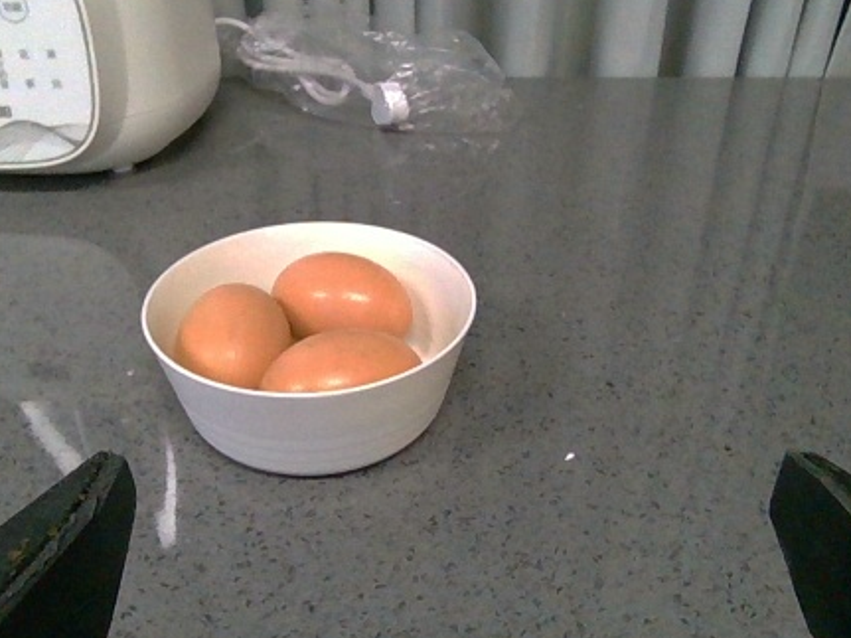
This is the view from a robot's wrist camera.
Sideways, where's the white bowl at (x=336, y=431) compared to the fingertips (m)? left 0.020 m
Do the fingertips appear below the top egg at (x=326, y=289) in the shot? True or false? true
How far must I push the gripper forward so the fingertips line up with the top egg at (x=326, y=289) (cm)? 18.5 cm
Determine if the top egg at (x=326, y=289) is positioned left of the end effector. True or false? true
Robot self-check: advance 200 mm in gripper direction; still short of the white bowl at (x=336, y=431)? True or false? false
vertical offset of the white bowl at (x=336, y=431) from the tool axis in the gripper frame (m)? down 0.089 m
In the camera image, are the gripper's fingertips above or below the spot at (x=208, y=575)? above
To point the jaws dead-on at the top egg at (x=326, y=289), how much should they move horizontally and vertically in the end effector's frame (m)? left 0.027 m, then down 0.077 m
